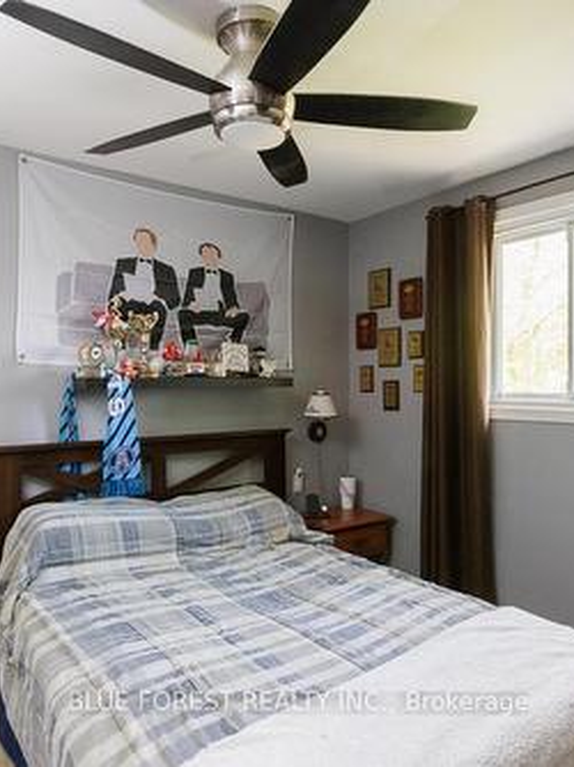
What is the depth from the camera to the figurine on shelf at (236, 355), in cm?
308.8
